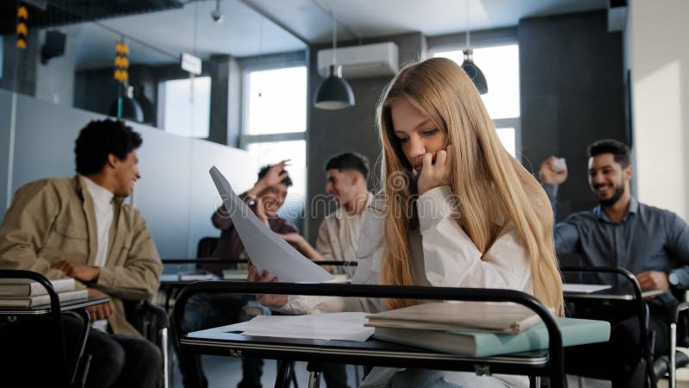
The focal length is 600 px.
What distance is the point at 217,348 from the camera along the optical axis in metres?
0.86

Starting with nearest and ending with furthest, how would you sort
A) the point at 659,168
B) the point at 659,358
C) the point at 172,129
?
1. the point at 659,358
2. the point at 659,168
3. the point at 172,129

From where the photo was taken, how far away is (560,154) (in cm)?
563

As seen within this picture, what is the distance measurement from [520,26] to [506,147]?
15.7 feet

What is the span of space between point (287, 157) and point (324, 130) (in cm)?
57

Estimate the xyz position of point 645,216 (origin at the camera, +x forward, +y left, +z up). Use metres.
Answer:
(3.29, -1.65, -0.13)

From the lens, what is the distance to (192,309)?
2807 mm

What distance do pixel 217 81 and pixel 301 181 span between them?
148 centimetres

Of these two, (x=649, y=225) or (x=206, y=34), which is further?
(x=206, y=34)

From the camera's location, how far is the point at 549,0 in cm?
557

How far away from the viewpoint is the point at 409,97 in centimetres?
140

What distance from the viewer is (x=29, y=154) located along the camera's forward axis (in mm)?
3758

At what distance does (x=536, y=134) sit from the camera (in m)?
5.70

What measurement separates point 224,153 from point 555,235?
10.4ft

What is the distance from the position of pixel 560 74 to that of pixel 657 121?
1805mm

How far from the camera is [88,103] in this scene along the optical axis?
13.6 feet

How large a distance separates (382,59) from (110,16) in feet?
8.73

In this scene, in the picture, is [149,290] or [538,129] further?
[538,129]

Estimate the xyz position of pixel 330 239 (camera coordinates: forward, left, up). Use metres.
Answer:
(3.87, 0.09, -0.29)

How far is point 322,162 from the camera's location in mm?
6434

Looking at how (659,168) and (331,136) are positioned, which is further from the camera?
(331,136)

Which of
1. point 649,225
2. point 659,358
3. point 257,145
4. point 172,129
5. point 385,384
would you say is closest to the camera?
point 385,384

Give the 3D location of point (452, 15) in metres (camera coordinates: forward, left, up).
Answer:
(5.83, -1.05, 1.73)
